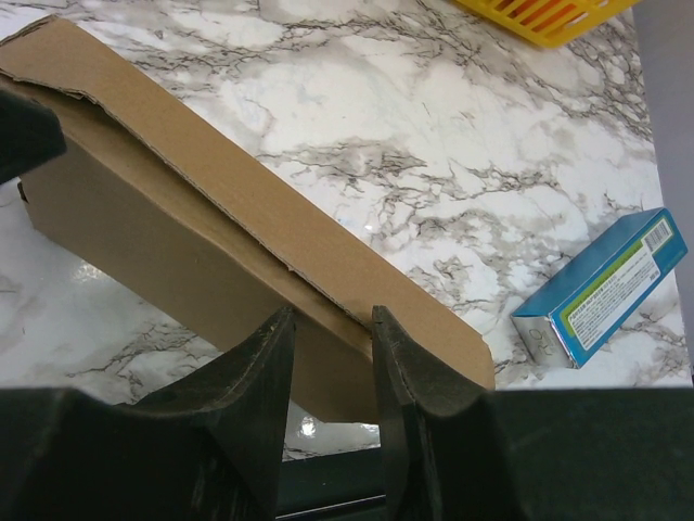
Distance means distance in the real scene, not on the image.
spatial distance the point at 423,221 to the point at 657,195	12 in
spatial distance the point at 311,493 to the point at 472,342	6 in
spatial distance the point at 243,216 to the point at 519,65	14 in
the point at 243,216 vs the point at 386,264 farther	The point at 386,264
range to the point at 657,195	18 in
